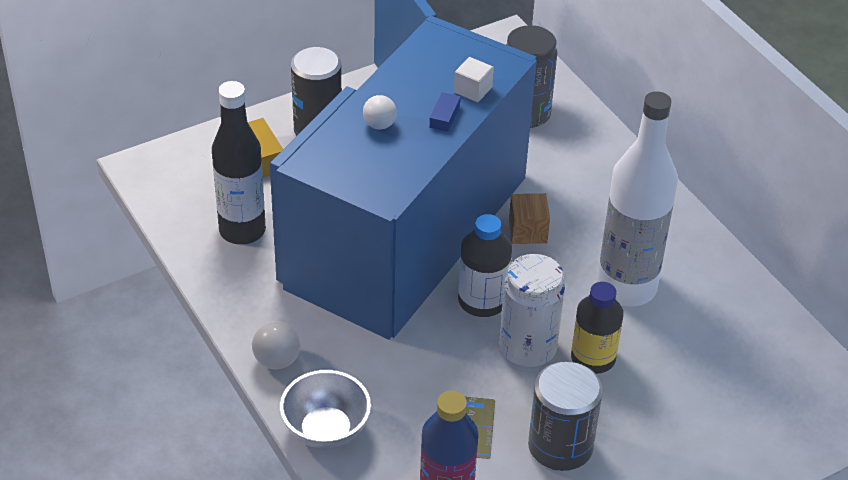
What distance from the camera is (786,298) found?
2014 mm

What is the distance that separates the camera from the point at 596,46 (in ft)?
7.57

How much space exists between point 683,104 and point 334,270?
21.80 inches

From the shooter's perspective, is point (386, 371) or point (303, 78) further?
point (303, 78)

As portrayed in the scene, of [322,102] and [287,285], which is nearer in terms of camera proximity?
[287,285]

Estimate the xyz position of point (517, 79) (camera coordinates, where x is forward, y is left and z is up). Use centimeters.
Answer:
(198.4, -11.4, 19.6)

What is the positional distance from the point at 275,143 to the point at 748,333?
2.157 ft

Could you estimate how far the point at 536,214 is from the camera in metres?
2.04

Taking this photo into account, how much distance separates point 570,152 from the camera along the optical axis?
7.191 ft

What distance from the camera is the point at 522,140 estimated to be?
2083 millimetres

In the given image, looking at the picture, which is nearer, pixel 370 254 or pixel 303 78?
pixel 370 254

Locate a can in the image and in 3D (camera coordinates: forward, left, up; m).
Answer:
[564, 416], at (1.745, -0.151, -0.190)

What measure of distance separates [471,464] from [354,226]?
31.4cm

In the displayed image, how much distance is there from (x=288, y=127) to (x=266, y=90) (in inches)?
20.94

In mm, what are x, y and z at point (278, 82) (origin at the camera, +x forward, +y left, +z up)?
(2732, 245, 265)

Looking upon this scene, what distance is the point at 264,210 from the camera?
2.05 m

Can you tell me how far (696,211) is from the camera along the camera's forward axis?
2118 mm

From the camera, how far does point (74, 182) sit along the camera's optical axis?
2641 millimetres

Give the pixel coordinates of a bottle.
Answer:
[484,268]
